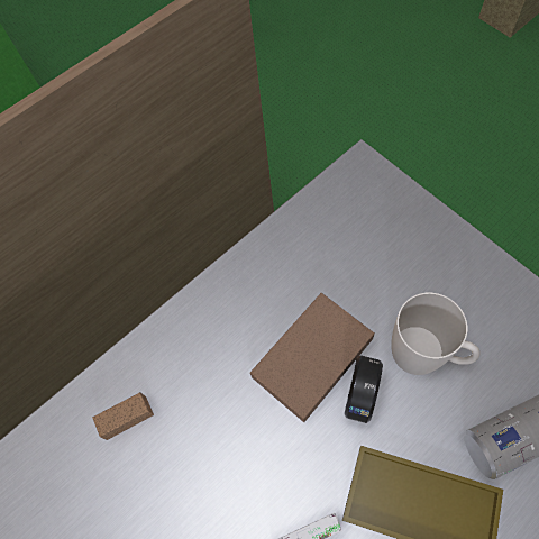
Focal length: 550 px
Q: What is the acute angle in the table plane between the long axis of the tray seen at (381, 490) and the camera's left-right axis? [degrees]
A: 18 degrees
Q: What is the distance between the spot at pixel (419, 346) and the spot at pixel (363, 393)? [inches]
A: 5.9 in
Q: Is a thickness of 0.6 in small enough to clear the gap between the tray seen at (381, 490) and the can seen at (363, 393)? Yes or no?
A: yes
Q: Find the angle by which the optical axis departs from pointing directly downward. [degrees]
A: 25 degrees
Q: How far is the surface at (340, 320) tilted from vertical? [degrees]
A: 90 degrees
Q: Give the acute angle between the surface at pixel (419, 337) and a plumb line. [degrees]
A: 90 degrees
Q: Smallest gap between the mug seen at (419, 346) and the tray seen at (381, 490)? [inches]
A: 4.5 in
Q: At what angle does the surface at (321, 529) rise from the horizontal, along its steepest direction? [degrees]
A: 0 degrees
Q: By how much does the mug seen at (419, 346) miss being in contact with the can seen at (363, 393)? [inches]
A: 0.9 in
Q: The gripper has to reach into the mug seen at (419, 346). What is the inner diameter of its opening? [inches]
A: 3.3 in
